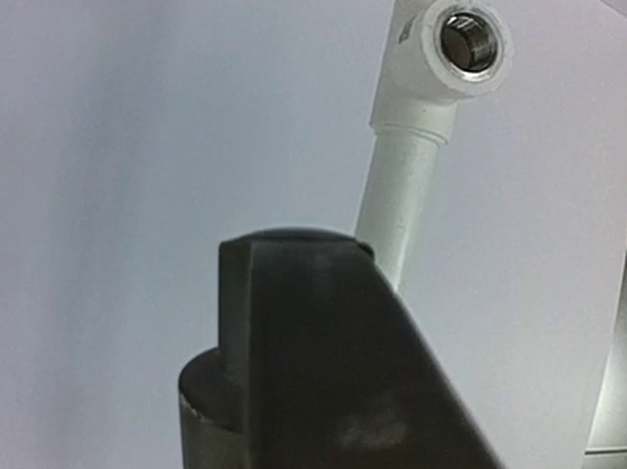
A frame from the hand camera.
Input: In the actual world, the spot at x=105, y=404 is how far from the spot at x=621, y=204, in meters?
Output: It's about 0.688 meters.
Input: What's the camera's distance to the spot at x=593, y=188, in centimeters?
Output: Approximately 65.2 centimeters.
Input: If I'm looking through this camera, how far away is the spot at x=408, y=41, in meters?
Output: I'd say 0.185 meters.
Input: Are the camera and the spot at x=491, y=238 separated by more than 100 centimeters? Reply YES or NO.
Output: NO
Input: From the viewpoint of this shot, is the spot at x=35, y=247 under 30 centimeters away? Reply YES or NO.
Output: NO
